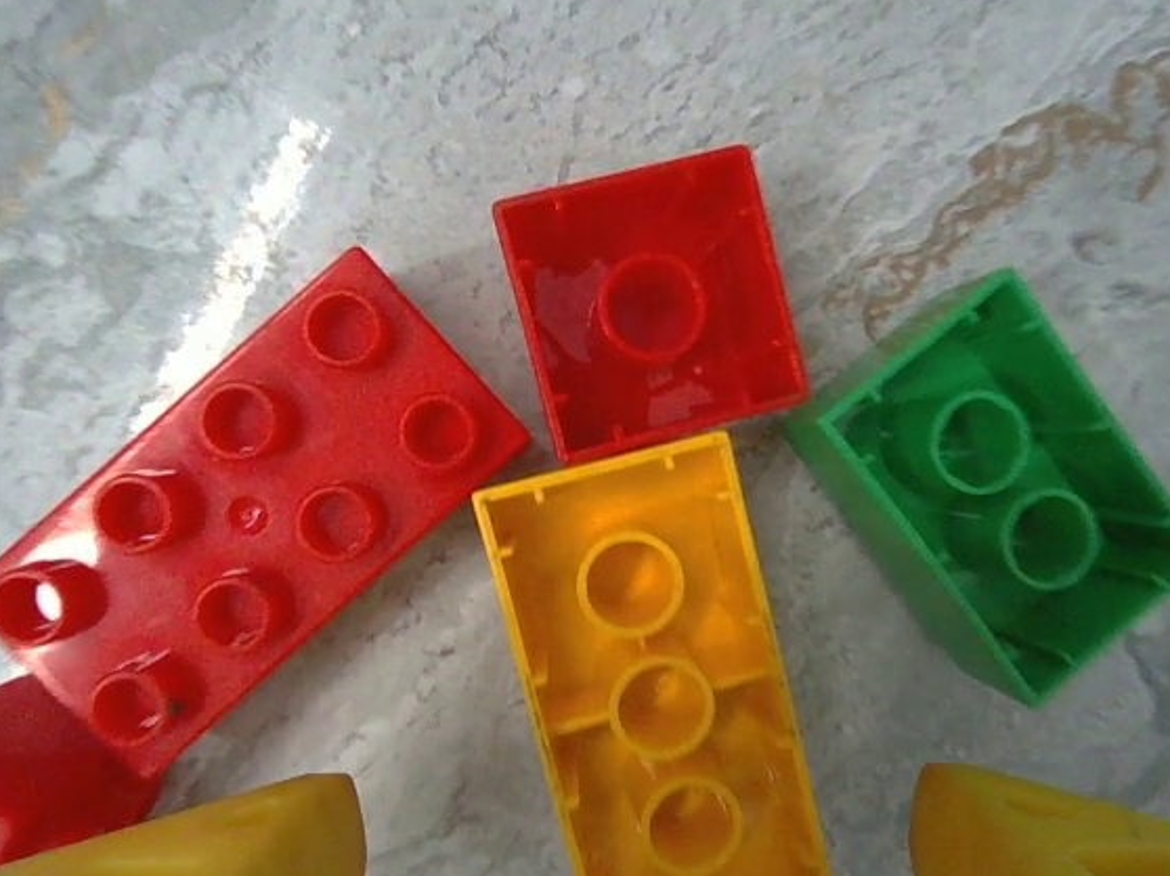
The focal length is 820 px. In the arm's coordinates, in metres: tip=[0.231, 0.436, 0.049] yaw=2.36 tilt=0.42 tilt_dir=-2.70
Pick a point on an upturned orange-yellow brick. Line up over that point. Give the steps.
Upturned orange-yellow brick: at (657, 705)
Where the gripper would land: (624, 771)
Offset right in the picture ≈ 0.005 m
Offset up in the picture ≈ 0.008 m
Picture right, in the arm's axes = (cos(yaw), sin(yaw)) = (cos(2.36), sin(2.36)) = (-0.710, 0.704)
Picture up, in the arm's axes = (-sin(yaw), cos(yaw)) = (-0.704, -0.710)
Move = offset right × picture right + offset up × picture up = 0.005 × (-0.710, 0.704) + 0.008 × (-0.704, -0.710) = (-0.009, -0.002) m
New position = tip + move = (0.231, 0.436) + (-0.009, -0.002) = (0.222, 0.434) m
Length of the move = √((-0.009)² + (-0.002)²) = 0.009 m
Lined up already (within 0.02 m)? 0.009 < 0.02, so yes
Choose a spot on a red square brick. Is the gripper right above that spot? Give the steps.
Red square brick: at (646, 302)
Where the gripper would land: (624, 771)
Offset right in the picture ≈ 0.004 m
Offset up in the picture ≈ 0.059 m
Picture right, in the arm's axes = (cos(yaw), sin(yaw)) = (cos(2.36), sin(2.36)) = (-0.710, 0.704)
Picture up, in the arm's axes = (-sin(yaw), cos(yaw)) = (-0.704, -0.710)
Move = offset right × picture right + offset up × picture up = 0.004 × (-0.710, 0.704) + 0.059 × (-0.704, -0.710) = (-0.044, -0.039) m
New position = tip + move = (0.231, 0.436) + (-0.044, -0.039) = (0.187, 0.397) m
Length of the move = √((-0.044)² + (-0.039)²) = 0.059 m
Lined up (within 0.02 m)? 0.059 ≥ 0.02, so no
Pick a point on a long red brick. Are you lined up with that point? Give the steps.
Long red brick: at (237, 506)
Where the gripper would land: (624, 771)
Offset right in the picture ≈ -0.046 m
Offset up in the picture ≈ 0.035 m
Picture right, in the arm's axes = (cos(yaw), sin(yaw)) = (cos(2.36), sin(2.36)) = (-0.710, 0.704)
Picture up, in the arm's axes = (-sin(yaw), cos(yaw)) = (-0.704, -0.710)
Move = offset right × picture right + offset up × picture up = -0.046 × (-0.710, 0.704) + 0.035 × (-0.704, -0.710) = (0.008, -0.057) m
New position = tip + move = (0.231, 0.436) + (0.008, -0.057) = (0.239, 0.379) m
Length of the move = √(0.008² + (-0.057)²) = 0.058 m
Lined up (within 0.02 m)? 0.058 ≥ 0.02, so no
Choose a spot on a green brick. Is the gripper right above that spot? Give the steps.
Green brick: at (997, 478)
Where the gripper would land: (624, 771)
Offset right in the picture ≈ 0.049 m
Offset up in the picture ≈ 0.036 m
Picture right, in the arm's axes = (cos(yaw), sin(yaw)) = (cos(2.36), sin(2.36)) = (-0.710, 0.704)
Picture up, in the arm's axes = (-sin(yaw), cos(yaw)) = (-0.704, -0.710)
Move = offset right × picture right + offset up × picture up = 0.049 × (-0.710, 0.704) + 0.036 × (-0.704, -0.710) = (-0.060, 0.009) m
New position = tip + move = (0.231, 0.436) + (-0.060, 0.009) = (0.171, 0.445) m
Length of the move = √((-0.060)² + 0.009²) = 0.061 m
Lined up (within 0.02 m)? 0.061 ≥ 0.02, so no
